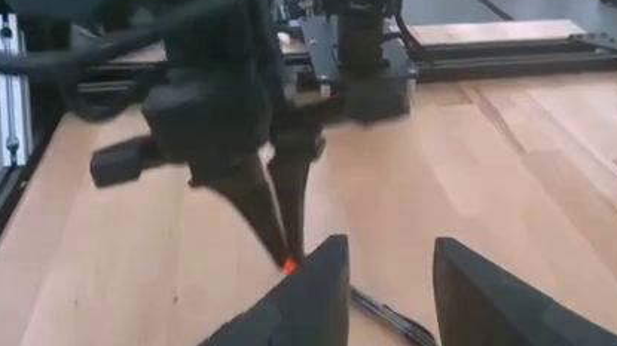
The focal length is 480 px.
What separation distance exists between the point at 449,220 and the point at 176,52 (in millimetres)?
270

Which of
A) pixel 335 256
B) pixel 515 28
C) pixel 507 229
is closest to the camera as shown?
pixel 335 256

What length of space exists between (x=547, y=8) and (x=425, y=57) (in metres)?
3.274

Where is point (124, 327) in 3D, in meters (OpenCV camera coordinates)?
(-0.124, 0.104, 0.336)

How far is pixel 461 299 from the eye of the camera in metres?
0.083

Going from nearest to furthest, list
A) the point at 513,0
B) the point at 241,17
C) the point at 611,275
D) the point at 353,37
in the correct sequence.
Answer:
1. the point at 241,17
2. the point at 611,275
3. the point at 353,37
4. the point at 513,0

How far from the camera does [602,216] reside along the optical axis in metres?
0.405

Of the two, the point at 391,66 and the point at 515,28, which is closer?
the point at 391,66

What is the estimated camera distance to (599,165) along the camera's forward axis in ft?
1.526

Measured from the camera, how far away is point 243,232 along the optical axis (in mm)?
406

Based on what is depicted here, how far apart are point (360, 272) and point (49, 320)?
21.8 centimetres

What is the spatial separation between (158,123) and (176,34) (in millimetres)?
41

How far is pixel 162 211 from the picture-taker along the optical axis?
432 mm

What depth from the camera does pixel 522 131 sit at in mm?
521

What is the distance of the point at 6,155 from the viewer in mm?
488

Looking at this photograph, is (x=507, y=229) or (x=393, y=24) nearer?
(x=507, y=229)

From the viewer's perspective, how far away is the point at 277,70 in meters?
0.256

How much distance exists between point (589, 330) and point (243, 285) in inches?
12.43

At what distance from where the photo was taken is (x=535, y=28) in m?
0.746

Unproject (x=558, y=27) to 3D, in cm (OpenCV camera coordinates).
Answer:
(40.2, -23.5, 75.1)

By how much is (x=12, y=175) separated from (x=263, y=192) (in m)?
0.307

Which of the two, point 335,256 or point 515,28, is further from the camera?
point 515,28

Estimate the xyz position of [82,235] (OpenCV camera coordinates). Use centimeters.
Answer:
(-18.3, 5.1, 41.1)
